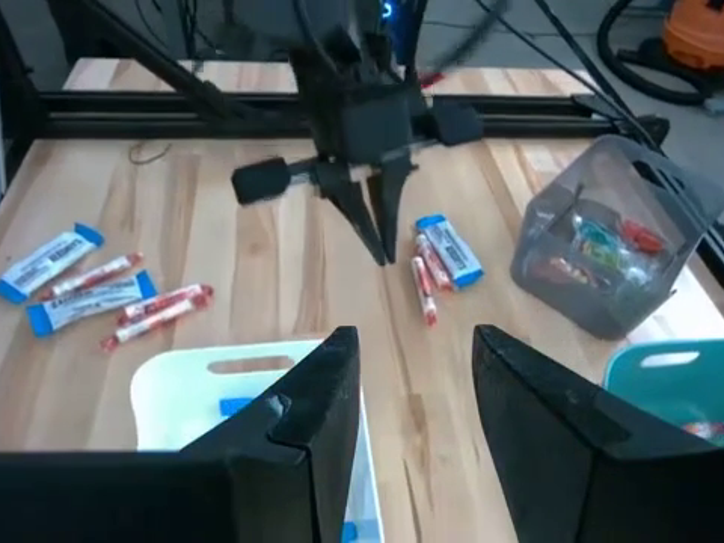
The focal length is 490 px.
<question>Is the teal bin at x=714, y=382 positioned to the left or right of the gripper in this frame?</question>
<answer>Looks like right.</answer>
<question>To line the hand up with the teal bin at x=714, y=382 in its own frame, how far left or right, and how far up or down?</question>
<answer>Shift 24.5 centimetres right and 16.0 centimetres down.</answer>
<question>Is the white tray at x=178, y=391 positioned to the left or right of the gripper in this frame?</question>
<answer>Looks like left.</answer>
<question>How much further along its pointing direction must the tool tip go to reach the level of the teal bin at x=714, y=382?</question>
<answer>The teal bin at x=714, y=382: 22.4 centimetres.</answer>
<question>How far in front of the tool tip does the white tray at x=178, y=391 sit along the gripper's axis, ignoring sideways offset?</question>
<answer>18.0 centimetres along the approach axis.</answer>
